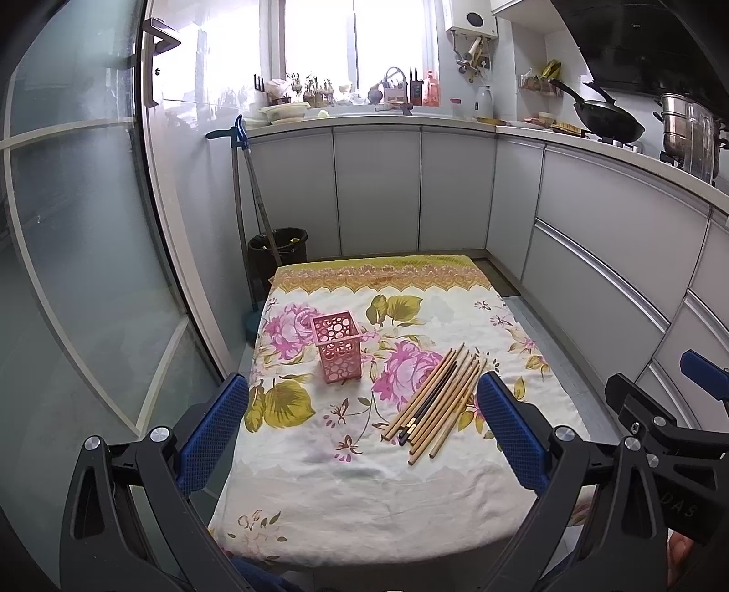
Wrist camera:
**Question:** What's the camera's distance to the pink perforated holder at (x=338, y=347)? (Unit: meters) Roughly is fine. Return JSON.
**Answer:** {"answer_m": 0.45}

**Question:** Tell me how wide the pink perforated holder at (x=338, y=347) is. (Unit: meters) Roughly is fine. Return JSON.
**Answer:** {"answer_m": 0.07}

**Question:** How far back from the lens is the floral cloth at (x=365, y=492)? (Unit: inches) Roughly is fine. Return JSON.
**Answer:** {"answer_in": 13}

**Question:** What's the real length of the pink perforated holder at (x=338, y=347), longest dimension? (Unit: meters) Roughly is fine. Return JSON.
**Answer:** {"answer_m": 0.12}

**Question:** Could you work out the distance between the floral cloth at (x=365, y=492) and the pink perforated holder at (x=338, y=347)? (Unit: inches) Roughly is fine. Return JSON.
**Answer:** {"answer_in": 9}

